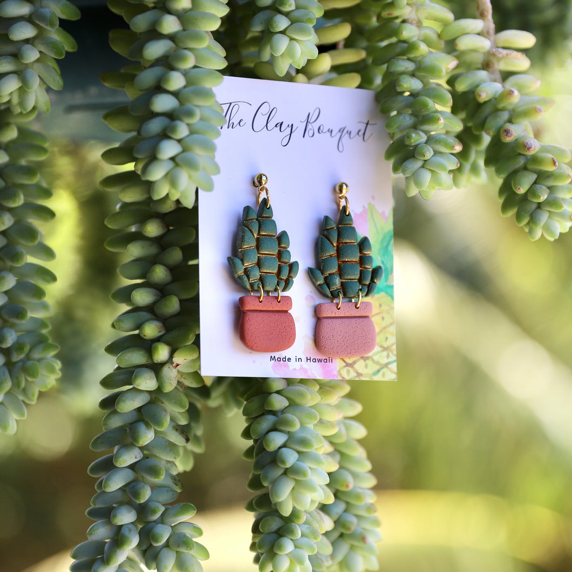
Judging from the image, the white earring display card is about 0.09 meters long.
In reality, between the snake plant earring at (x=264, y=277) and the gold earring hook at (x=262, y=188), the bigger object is the snake plant earring.
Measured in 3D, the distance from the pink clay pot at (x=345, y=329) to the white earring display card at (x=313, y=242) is 0.03 meters.
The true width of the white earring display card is 0.06 meters.
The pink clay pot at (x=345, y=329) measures 0.02 meters across.
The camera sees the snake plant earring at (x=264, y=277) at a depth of 0.24 meters.
